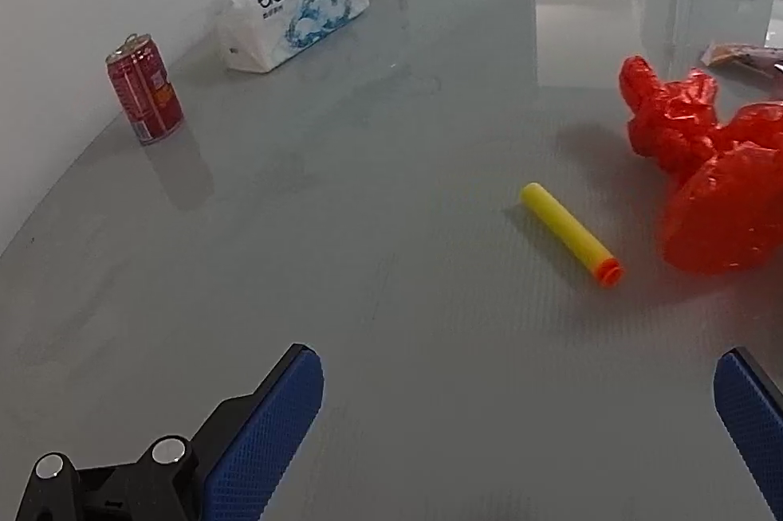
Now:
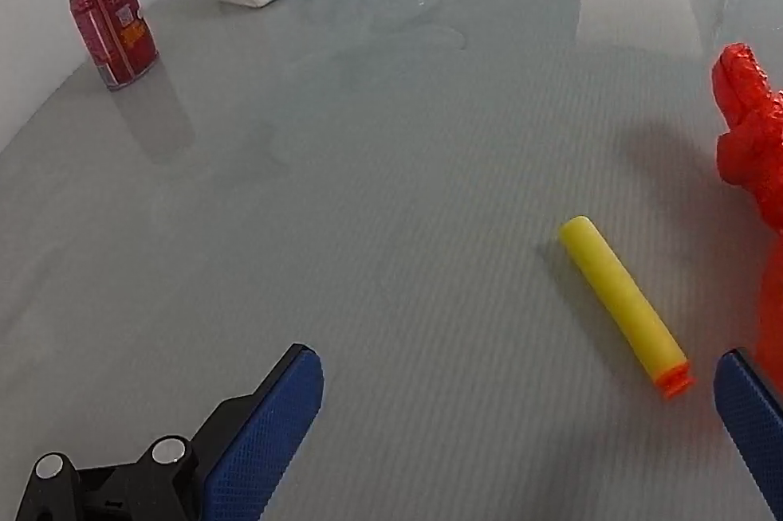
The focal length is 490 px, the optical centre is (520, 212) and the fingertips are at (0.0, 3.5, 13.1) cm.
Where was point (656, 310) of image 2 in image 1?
[593, 234]
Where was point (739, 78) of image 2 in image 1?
[635, 79]
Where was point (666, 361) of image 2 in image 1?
[600, 258]
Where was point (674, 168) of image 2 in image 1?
[610, 155]
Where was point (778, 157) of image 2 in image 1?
[663, 124]
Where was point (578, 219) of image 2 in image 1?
[532, 184]
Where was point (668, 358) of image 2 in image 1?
[601, 257]
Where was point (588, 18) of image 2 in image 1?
[546, 63]
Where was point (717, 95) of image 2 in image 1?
[623, 95]
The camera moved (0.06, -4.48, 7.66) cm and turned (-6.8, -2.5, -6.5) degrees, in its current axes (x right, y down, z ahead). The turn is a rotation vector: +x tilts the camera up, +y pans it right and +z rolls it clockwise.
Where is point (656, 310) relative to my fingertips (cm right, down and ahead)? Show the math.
Same point in image 1: (593, 234)
Lens distortion: small
With the camera's turn undone = (593, 234) rotated by (6.8, 2.5, 6.5) degrees = (615, 185)
Disparity in y = 185 − 310 = -125 px
Pixels from centre = 185 − 212 = -27 px
Depth = (focal length × move down − pixels from centre × move ahead) / disparity = (490 × (-4.48) − (-27) × 7.66) / (-125) = (-2195.2 − (-206.82)) / (-125) = -1988.38 / (-125) = 15.9 cm
Right of the camera ≈ 4.6 cm
Down from the camera ≈ 3.3 cm
From the fingertips = (right, down, depth) − fingertips = (4.6, 3.3, 15.9) − (0.0, 3.5, 13.1) = (4.6, -0.2, 2.8) cm
Between the fingers? no
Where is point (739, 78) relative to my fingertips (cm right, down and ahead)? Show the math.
Same point in image 1: (635, 79)
Lens distortion: too large to triangulate
Estimated depth ≈ 17.8 cm
Right of the camera ≈ 8.8 cm
Down from the camera ≈ -5.4 cm
From the fingertips = (right, down, depth) − fingertips = (8.8, -5.4, 17.8) − (0.0, 3.5, 13.1) = (8.8, -8.9, 4.7) cm
Between the fingers? no
